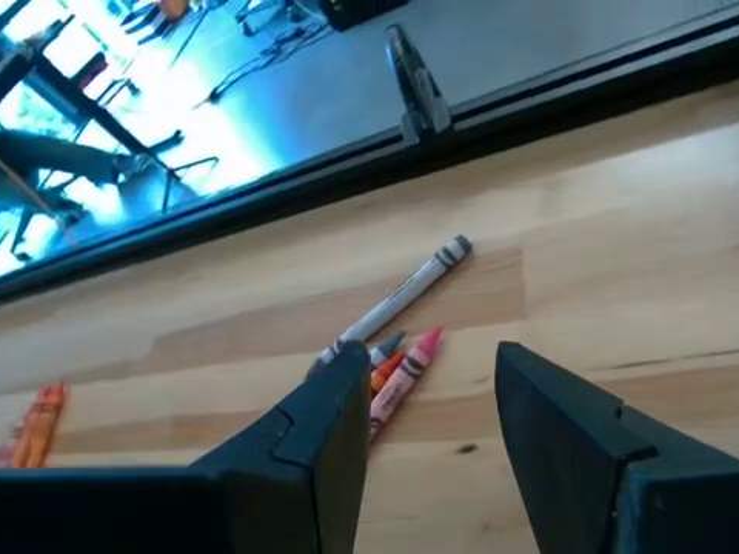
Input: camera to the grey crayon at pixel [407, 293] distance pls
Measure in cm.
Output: 21.7 cm
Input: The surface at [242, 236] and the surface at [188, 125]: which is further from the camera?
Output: The surface at [188, 125]
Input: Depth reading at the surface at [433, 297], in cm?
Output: 21.5 cm
